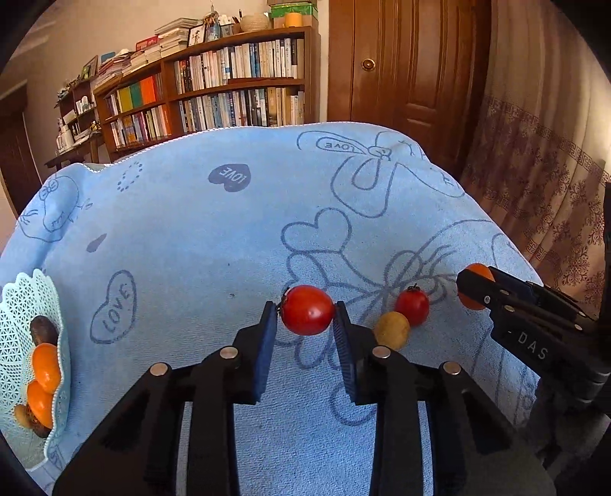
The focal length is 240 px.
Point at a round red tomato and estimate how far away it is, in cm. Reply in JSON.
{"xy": [307, 309], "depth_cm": 11.3}
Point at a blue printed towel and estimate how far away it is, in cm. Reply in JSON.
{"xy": [191, 237], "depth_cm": 22.8}
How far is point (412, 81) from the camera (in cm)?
87.4
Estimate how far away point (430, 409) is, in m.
0.057
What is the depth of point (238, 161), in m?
0.343
